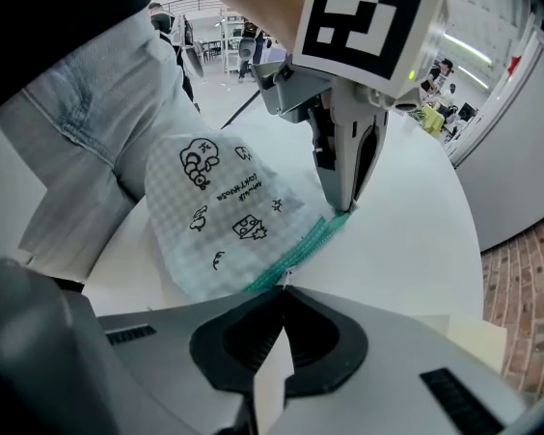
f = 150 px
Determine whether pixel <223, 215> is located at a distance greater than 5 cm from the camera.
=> yes
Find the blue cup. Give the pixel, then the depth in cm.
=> not visible
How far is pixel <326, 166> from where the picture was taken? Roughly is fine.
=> about 12 cm
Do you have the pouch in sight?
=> yes
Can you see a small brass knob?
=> no
